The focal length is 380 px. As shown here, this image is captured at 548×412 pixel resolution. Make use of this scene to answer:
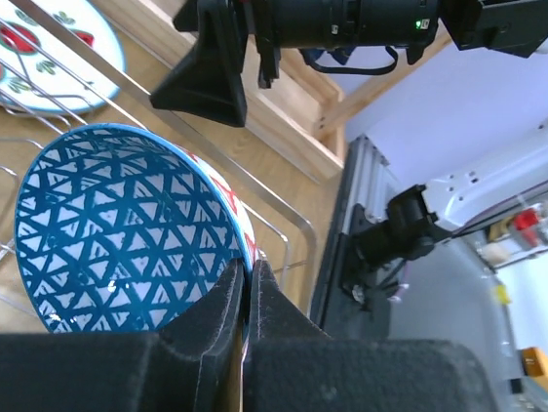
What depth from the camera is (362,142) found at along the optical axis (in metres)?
0.849

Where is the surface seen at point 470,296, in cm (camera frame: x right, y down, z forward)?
(44.6, 20.5, 86.2)

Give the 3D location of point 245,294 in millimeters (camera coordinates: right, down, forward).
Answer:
(-9, 27, 116)

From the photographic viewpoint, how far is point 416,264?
2.471 feet

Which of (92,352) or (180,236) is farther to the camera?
(180,236)

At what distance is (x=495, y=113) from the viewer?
29.74 inches

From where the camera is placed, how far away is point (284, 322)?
8.4 centimetres

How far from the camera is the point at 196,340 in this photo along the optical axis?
0.237 feet

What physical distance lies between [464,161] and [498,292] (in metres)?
0.413

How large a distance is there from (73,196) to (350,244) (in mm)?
486

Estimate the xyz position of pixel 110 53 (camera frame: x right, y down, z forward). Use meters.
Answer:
(-0.189, -0.176, 0.441)

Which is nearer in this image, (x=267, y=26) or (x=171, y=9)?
(x=267, y=26)

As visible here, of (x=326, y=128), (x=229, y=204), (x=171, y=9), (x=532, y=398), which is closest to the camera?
(x=229, y=204)

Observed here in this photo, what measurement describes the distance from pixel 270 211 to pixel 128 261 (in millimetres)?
342

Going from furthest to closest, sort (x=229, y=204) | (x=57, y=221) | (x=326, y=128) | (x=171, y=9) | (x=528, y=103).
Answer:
(x=528, y=103) → (x=326, y=128) → (x=171, y=9) → (x=57, y=221) → (x=229, y=204)

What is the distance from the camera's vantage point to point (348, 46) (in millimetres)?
272

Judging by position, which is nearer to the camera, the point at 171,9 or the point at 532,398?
the point at 171,9

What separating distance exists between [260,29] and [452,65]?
0.595 meters

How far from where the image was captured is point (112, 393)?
30 mm

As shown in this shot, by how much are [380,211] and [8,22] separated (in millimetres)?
635

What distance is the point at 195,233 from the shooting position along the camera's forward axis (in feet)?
0.606

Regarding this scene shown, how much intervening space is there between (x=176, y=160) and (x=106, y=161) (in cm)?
3.2

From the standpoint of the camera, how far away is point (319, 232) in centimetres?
58.2
